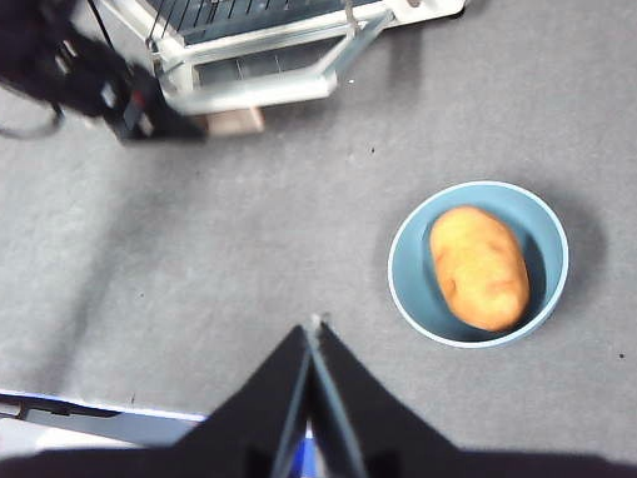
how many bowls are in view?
Just one
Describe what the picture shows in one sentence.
A gray tabletop seen from above, with a potato-like item in a blue bowl on the right, a white toaster-oven-like appliance with its door open at the top, and a blurry dark gripper reaching in at the upper left.
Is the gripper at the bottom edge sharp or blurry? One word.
Blurry
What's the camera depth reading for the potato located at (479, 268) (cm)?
37.1 cm
